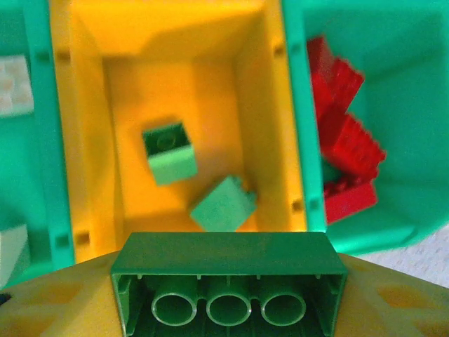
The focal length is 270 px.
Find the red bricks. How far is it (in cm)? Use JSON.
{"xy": [344, 148], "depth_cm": 20.0}
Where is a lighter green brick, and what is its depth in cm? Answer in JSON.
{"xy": [224, 204], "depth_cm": 19.0}
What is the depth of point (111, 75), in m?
0.201
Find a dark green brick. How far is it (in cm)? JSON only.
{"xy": [168, 151], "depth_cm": 18.4}
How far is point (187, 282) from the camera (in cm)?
7.9
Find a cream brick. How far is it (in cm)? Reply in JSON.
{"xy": [14, 84], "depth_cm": 16.8}
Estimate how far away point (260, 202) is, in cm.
19.6
